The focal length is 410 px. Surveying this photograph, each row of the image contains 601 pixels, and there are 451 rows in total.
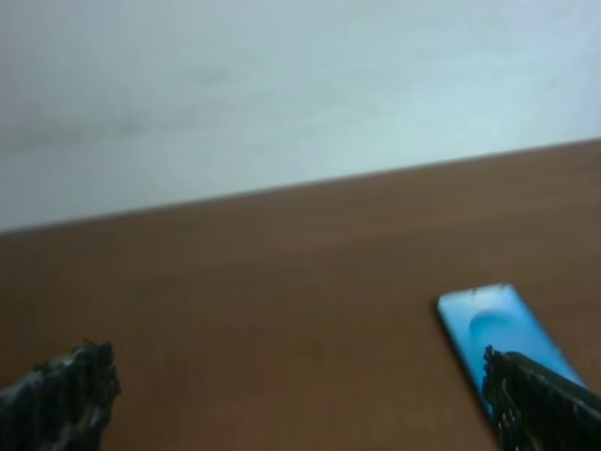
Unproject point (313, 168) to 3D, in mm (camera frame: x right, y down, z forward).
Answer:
(19, -83, 591)

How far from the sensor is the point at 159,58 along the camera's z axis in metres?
0.49

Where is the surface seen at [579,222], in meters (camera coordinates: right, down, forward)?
(0.324, -0.004, 0.462)

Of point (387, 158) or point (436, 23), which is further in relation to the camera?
point (387, 158)

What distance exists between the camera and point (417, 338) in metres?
0.36

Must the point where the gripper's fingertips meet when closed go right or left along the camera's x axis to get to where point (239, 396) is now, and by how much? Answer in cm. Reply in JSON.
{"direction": "left", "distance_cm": 5.2}

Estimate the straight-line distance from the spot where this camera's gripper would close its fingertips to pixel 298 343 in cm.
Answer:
29.4

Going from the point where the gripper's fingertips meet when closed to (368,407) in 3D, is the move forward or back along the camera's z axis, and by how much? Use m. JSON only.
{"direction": "forward", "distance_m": 0.224}

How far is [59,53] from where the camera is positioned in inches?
18.79

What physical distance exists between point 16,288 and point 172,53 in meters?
0.34

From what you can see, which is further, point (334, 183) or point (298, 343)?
point (334, 183)

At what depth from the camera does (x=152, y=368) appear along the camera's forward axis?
37.8 centimetres

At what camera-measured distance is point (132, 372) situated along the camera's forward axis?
37.7cm

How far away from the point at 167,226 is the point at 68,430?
500 mm

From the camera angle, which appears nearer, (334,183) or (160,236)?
(160,236)

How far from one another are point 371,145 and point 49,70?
41.6 centimetres

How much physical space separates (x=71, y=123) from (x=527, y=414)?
0.58 m

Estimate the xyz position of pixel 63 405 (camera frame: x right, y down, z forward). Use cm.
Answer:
(-4.8, 3.7, 8.3)

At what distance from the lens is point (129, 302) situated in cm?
45.3

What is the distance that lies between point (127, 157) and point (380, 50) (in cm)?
36.1

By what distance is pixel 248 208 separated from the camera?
57.4 centimetres

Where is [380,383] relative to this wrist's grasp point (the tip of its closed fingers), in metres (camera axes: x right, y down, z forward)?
(0.065, 0.097, 0.240)

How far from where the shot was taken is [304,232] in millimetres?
514

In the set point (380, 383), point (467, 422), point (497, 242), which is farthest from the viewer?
point (497, 242)

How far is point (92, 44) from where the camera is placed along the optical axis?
18.70 inches

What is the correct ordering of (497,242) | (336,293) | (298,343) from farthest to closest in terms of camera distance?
(497,242) > (336,293) > (298,343)
